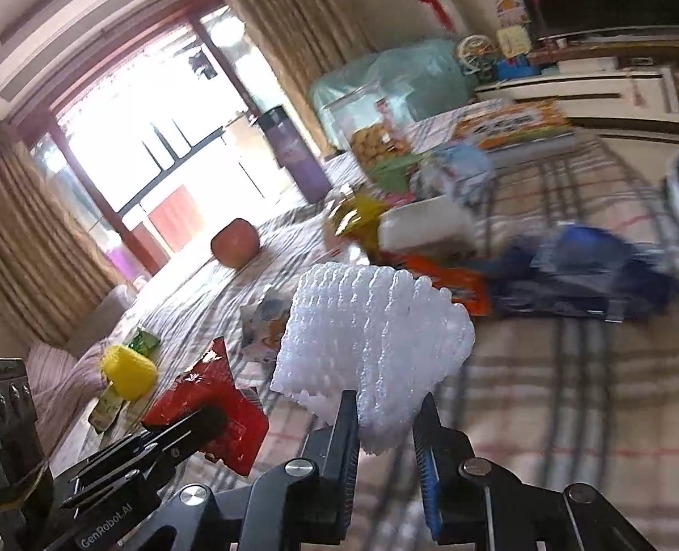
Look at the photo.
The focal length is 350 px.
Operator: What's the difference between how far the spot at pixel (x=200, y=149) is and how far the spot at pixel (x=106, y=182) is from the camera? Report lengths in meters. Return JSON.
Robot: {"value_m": 0.598}
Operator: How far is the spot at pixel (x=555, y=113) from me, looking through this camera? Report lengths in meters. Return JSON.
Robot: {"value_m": 0.359}
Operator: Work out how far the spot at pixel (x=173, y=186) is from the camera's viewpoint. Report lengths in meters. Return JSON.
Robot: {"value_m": 3.334}
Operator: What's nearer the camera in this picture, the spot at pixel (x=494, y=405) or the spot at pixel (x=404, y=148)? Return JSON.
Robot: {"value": "spot at pixel (x=494, y=405)"}
